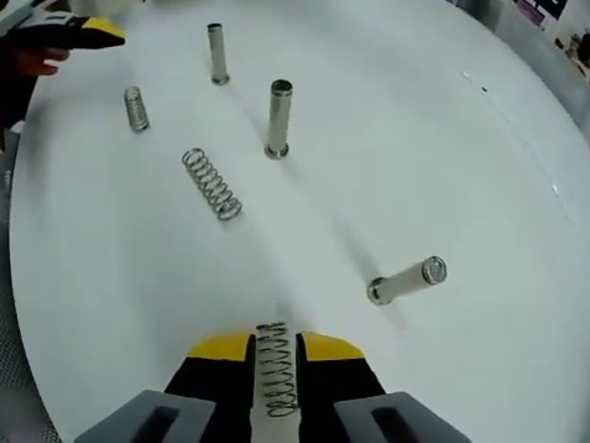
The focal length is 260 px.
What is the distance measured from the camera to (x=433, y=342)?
0.134 metres

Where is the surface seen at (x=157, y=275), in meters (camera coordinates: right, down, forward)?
(-0.077, 0.031, 0.131)

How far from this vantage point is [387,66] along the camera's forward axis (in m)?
0.247

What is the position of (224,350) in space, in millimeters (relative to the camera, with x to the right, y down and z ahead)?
(-25, 48, 87)

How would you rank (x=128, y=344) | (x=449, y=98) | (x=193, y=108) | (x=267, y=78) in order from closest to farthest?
(x=128, y=344) < (x=193, y=108) < (x=267, y=78) < (x=449, y=98)

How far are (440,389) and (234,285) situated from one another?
0.147 metres

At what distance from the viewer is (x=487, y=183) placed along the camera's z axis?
0.195m

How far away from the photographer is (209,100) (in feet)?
0.625

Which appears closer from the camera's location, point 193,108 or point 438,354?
point 438,354

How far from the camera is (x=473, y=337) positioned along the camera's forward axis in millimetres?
137

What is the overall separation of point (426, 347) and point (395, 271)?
0.053m

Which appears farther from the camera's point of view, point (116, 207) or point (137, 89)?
point (137, 89)

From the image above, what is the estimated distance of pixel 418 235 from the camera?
162 millimetres

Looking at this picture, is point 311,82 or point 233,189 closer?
point 233,189

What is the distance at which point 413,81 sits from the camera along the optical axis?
0.243 m

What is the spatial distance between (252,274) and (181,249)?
4.4cm

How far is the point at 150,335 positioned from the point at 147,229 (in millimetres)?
64

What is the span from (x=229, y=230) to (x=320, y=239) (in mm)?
53

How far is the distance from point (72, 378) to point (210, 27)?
26.2 cm

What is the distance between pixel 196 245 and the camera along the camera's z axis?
142 mm

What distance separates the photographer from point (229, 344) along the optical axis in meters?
0.091

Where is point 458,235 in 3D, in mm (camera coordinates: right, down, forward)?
(121, 10, 167)

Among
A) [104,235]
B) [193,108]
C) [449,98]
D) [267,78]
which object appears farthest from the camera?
[449,98]
